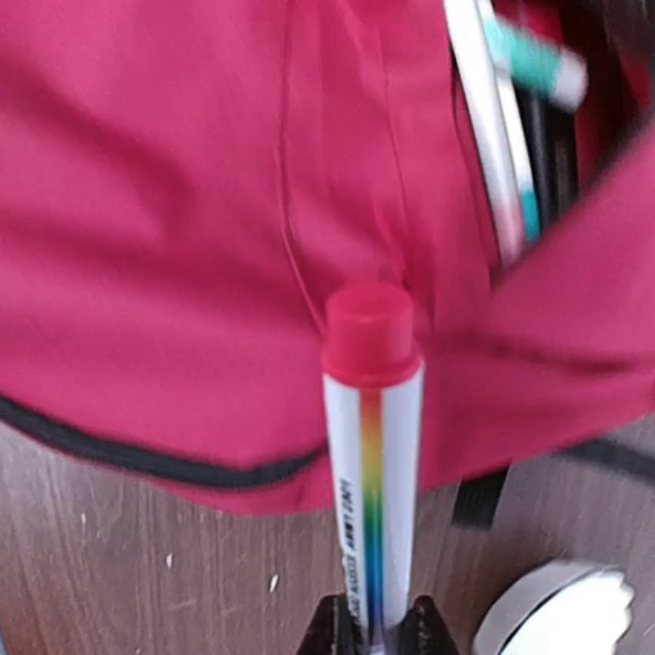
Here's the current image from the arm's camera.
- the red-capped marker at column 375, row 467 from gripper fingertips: 0.049 m
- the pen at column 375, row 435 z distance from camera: 0.059 m
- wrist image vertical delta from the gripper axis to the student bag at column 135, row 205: 0.066 m up
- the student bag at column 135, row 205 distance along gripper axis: 0.091 m
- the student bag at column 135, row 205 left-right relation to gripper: Left
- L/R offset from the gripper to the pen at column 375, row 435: 0.001 m to the left
